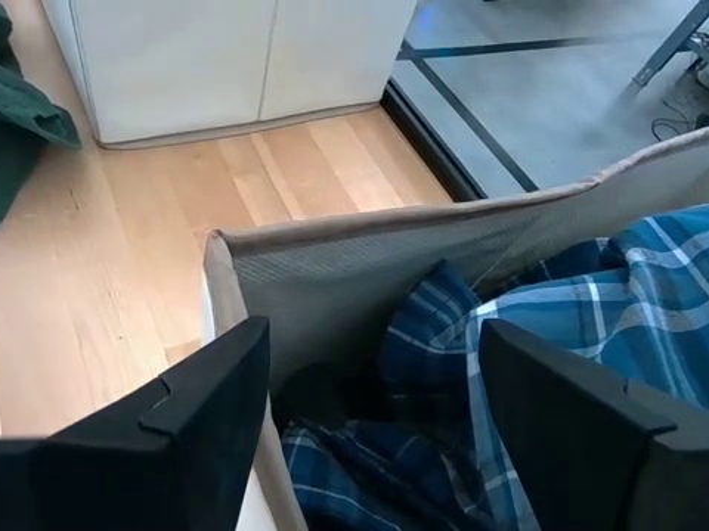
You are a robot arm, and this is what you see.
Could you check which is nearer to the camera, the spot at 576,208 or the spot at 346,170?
the spot at 576,208
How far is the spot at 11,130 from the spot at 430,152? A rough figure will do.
37 cm
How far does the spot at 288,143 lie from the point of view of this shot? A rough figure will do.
45 cm
